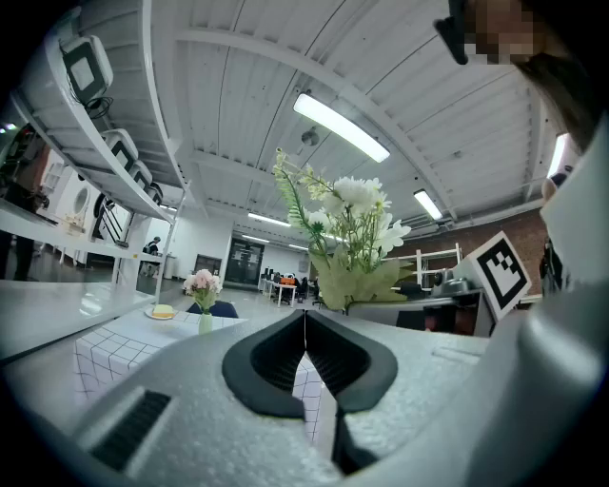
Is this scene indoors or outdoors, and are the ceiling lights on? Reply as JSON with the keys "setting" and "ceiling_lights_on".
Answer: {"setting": "indoors", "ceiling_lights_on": true}
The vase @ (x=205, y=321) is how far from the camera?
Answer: around 0.46 metres
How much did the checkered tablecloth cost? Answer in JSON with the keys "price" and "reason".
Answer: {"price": null, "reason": "The photo doesn't show what the tablecloth cost, so I can't tell."}
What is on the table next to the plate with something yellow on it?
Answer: A vase of pink and white flowers is next to the plate.
